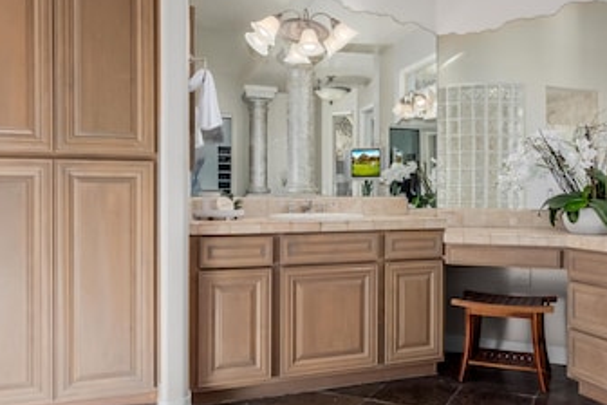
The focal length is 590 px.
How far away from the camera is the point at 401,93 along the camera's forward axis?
11.6 feet

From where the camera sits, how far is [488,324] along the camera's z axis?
3.45 m

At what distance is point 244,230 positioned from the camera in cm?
274

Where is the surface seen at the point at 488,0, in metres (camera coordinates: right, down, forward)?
(1.12, -1.21, 3.45)

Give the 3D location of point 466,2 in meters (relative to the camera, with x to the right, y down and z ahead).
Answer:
(1.00, -1.22, 3.52)

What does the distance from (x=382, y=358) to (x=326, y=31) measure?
73.8 inches

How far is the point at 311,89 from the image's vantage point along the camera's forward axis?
11.2ft

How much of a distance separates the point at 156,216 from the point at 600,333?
207 centimetres

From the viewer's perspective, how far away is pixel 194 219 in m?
2.97

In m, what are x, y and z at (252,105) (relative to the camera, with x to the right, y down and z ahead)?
(-0.27, -0.53, 3.31)

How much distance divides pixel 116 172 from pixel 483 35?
221 centimetres

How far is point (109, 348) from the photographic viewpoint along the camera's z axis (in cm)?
269

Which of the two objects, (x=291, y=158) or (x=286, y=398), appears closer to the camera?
(x=286, y=398)

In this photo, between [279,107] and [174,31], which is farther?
[279,107]

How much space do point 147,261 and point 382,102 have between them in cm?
166

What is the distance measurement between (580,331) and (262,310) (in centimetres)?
151

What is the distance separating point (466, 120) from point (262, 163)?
124 centimetres

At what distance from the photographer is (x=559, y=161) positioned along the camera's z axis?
299 centimetres

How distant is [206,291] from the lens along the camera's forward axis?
8.95 ft

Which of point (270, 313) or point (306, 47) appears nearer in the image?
point (270, 313)

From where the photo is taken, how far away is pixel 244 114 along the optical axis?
3.29m
